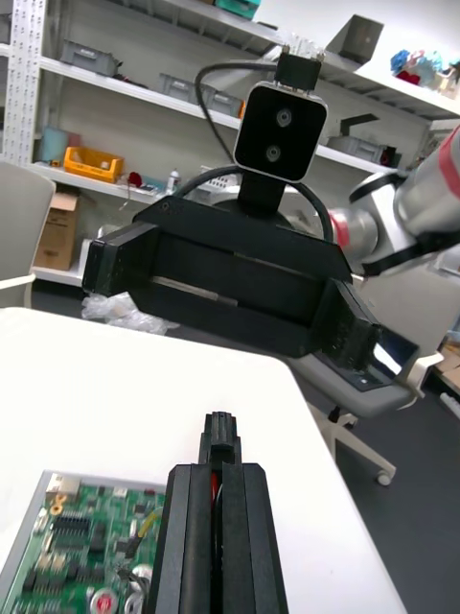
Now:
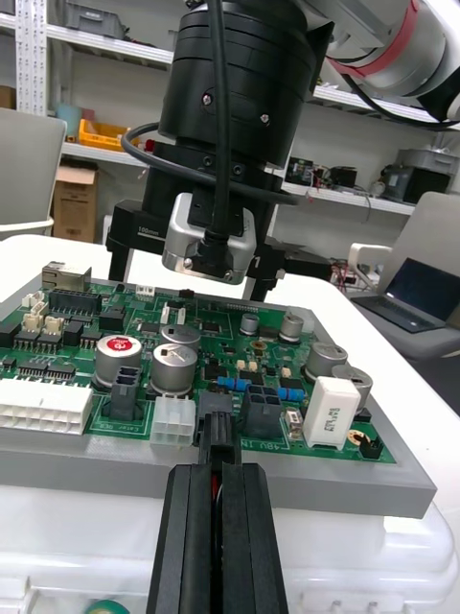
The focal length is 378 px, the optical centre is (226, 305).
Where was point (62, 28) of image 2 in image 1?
[56, 61]
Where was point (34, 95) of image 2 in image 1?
[22, 121]
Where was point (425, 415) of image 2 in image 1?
[339, 531]
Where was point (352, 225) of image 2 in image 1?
hidden
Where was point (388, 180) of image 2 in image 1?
hidden
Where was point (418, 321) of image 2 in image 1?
[368, 379]
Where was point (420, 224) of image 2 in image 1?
[378, 285]
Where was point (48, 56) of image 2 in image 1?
[39, 82]
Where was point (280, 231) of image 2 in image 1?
hidden
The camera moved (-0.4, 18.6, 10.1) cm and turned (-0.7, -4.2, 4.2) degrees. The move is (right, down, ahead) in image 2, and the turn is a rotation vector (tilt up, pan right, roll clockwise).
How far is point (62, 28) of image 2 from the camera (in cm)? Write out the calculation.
Match in image 1: (56, 61)
Lens distortion: too large to triangulate
Estimated depth: about 197.0 cm
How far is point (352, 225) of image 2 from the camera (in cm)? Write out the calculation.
Match in image 1: hidden, so can't triangulate
Estimated depth: about 297.4 cm
